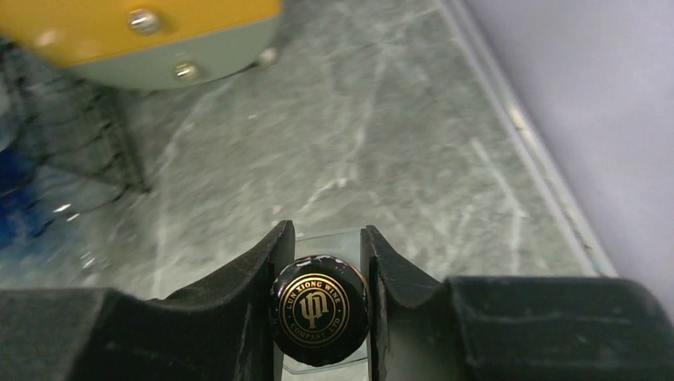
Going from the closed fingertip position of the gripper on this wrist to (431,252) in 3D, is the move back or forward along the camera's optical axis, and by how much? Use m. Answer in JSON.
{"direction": "forward", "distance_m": 0.214}

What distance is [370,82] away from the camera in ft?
1.346

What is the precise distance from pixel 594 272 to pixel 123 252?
19.99 inches

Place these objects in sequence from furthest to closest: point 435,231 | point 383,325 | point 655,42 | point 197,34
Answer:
1. point 435,231
2. point 197,34
3. point 655,42
4. point 383,325

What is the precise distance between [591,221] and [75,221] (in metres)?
0.590

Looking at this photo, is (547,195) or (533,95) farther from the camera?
(533,95)

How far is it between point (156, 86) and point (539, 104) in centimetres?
44.2

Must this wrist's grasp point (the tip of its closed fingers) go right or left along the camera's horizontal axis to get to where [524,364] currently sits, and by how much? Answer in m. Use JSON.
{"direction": "right", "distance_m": 0.021}

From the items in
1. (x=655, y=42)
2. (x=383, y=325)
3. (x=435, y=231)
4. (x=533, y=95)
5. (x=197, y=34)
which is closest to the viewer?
(x=383, y=325)

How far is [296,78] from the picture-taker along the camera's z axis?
0.416 m

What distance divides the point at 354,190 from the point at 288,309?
0.287 metres

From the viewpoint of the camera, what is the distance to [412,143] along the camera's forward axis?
1.282 ft

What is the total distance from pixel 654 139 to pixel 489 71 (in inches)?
7.19

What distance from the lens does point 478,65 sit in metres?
0.413

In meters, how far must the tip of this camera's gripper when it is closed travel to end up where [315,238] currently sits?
0.227

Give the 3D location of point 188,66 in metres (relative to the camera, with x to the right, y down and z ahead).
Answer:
(-0.161, -0.128, 0.357)

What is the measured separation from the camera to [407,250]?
0.365m

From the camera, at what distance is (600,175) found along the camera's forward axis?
358 mm

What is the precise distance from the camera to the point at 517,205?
0.370 m

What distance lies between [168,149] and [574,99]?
1.478ft

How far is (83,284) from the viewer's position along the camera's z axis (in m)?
0.374

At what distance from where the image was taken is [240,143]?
15.78 inches

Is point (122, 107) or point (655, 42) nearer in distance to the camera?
point (655, 42)

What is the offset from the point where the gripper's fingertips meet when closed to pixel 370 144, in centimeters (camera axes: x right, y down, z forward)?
(3.7, -6.9, 24.4)

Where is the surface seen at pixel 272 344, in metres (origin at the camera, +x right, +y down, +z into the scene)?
(-0.022, 0.047, 0.104)

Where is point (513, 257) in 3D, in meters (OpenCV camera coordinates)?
(0.177, 0.072, 0.358)

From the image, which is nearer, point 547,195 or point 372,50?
point 547,195
